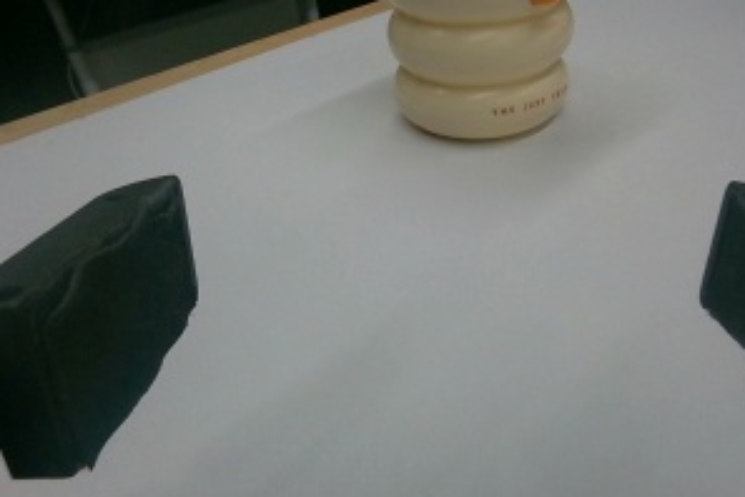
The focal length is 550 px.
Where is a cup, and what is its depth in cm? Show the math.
Position in the image: (480, 26)
Opposite edges: (390, 31), (570, 31)
Apparent size = 570 − 390 = 180 px
Real size ≈ 9.5 cm
Depth = focal length × real size ÷ apparent size = 550 × 9.5 ÷ 180 = 29.0 cm
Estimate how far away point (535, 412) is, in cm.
16.8
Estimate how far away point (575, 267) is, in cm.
21.9
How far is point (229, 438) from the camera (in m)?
0.170
